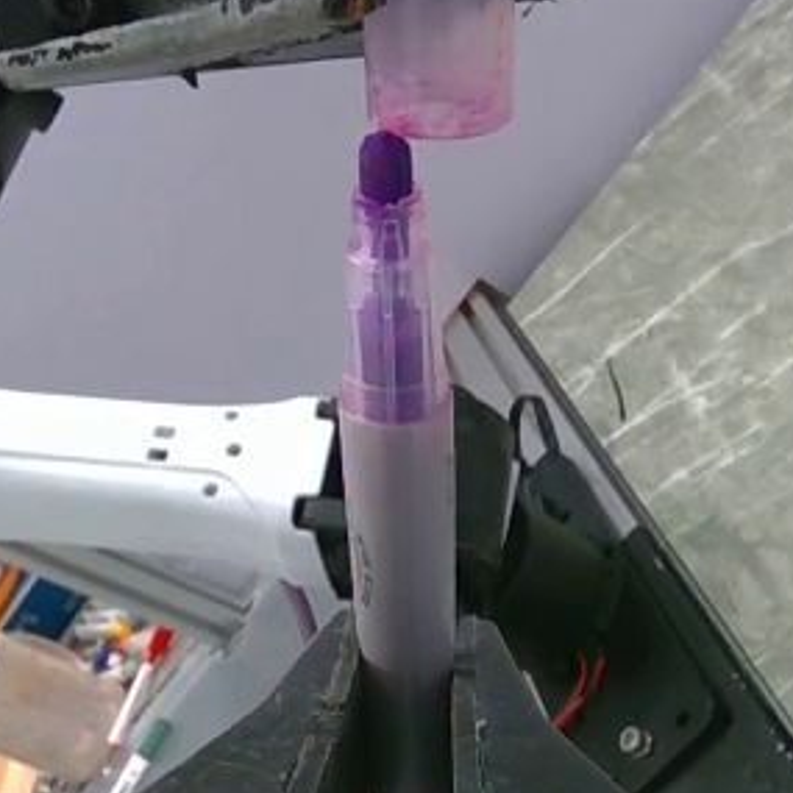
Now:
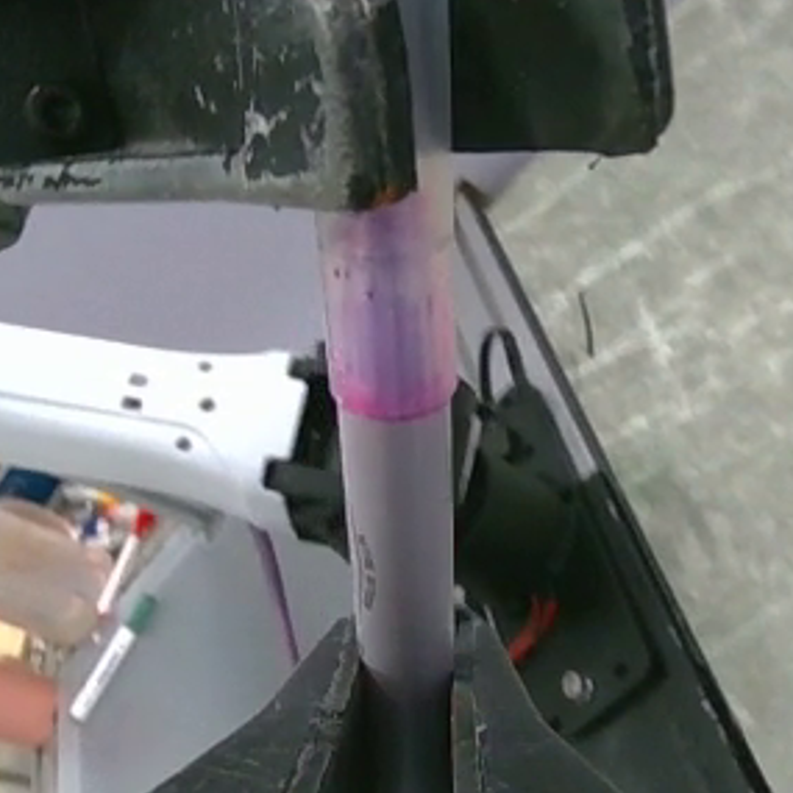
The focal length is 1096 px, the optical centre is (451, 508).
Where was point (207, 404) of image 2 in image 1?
[234, 450]
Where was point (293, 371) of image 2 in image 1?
[321, 412]
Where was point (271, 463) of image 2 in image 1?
[300, 500]
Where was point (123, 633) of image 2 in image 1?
[135, 760]
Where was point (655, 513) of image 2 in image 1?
[704, 560]
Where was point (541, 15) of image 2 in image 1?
moved
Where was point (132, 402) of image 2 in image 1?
[158, 453]
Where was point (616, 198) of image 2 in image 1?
[638, 274]
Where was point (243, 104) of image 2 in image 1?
moved
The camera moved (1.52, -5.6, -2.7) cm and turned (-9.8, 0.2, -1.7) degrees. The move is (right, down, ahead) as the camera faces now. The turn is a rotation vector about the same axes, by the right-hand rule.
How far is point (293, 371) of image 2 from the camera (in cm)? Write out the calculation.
In image 1: (321, 412)
Lens distortion: small
Corrected for the turn = (321, 412) rotated by (9.8, -0.2, 1.7) degrees = (319, 214)
Shift in y = 214 - 371 = -157 px
Pixels from centre = 214 - 508 = -294 px
Depth = (focal length × move down - pixels from centre × move ahead) / shift = (1096 × (-5.6) - (-294) × (-2.7)) / (-157) = (-6137.6 - 793.8) / (-157) = -6931.4 / (-157) = 44.1 cm
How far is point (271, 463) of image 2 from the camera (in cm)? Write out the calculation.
In image 1: (300, 500)
Lens distortion: small
Corrected for the turn = (300, 500) rotated by (9.8, -0.2, 1.7) degrees = (297, 306)
Shift in y = 306 - 463 = -157 px
Pixels from centre = 306 - 508 = -202 px
Depth = (focal length × move down - pixels from centre × move ahead) / shift = (1096 × (-5.6) - (-202) × (-2.7)) / (-157) = (-6137.6 - 545.4) / (-157) = -6683 / (-157) = 42.6 cm
